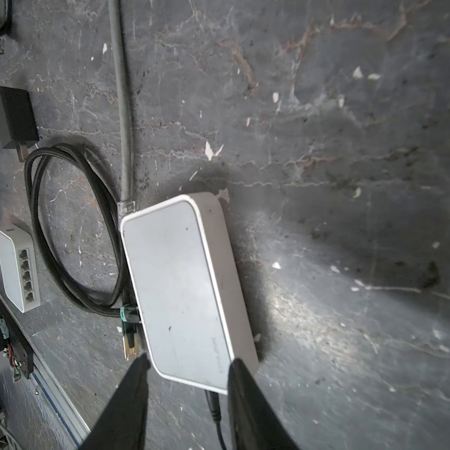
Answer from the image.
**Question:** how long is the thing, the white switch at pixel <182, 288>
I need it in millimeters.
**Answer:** Roughly 104 mm at its longest.

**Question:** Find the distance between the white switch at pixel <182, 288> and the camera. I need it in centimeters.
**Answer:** It's about 14.4 cm away.

